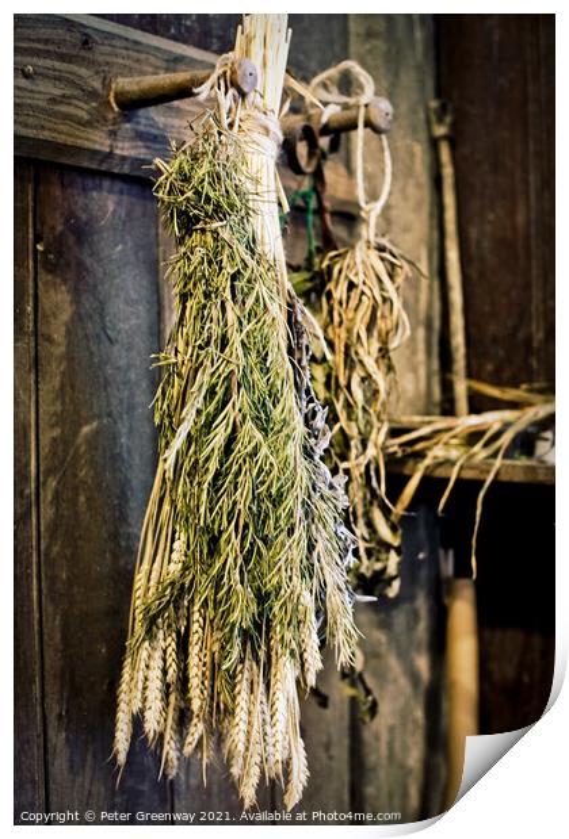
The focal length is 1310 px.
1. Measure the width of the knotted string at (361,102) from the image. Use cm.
5.4 centimeters
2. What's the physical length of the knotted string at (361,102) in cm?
15.9 centimeters
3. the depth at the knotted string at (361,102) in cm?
110.4 centimeters
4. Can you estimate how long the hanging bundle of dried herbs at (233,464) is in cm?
58.4 centimeters
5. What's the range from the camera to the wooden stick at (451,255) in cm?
137.4 centimeters
